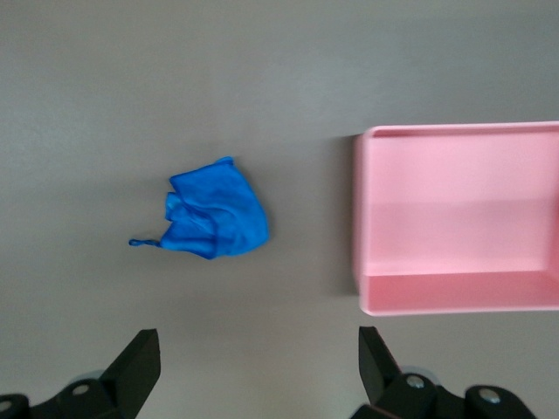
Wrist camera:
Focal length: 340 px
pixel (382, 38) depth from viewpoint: 45 centimetres.
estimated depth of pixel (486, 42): 45 centimetres.
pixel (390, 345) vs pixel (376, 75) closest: Pixel (376, 75).
